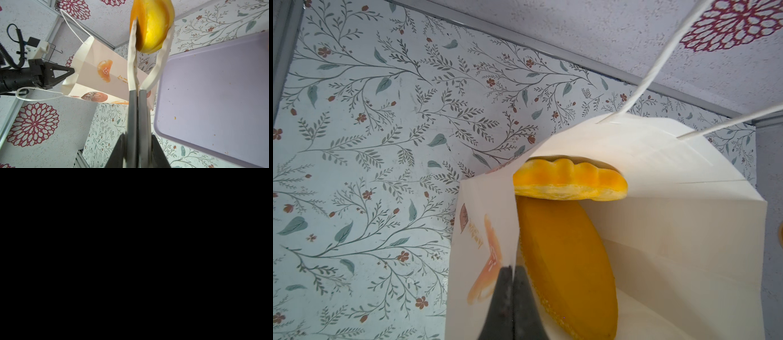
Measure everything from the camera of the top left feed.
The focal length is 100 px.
is pixel <152, 23> closer than 5 centimetres to the camera
Return a boolean.
=> false
What's the z-distance of the orange bun at <152, 21> from the camera? No need to be exact. Spell it out.
=> ten centimetres
Estimate depth: pixel <18, 0>. No need to be exact. Spell it out.
=> fifty-four centimetres
Between pixel <35, 127> and pixel <205, 139>, what's closest to the camera?
=> pixel <205, 139>
How much distance lies between the orange bun at <152, 21> and pixel <156, 162>, point to point? No need to be exact. Spell it out.
=> eleven centimetres
Need to know the nearer one: pixel <156, 162> or pixel <207, 35>.
=> pixel <156, 162>
Let me know the depth of pixel <81, 28>. No need to be exact. Spell it out.
=> seventy-two centimetres
